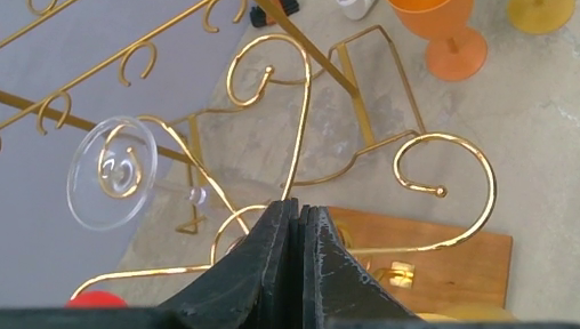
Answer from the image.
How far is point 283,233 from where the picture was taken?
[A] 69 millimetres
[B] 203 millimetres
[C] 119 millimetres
C
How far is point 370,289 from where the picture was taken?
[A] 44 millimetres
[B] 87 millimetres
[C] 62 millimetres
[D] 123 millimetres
B
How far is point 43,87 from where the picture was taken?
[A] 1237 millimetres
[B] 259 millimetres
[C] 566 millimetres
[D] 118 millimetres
C
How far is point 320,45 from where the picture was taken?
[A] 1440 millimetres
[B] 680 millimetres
B
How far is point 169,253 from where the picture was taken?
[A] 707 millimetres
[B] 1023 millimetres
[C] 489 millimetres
A
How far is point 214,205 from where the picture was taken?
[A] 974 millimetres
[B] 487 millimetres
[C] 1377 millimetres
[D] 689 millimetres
D
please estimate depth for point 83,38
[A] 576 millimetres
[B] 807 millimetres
A
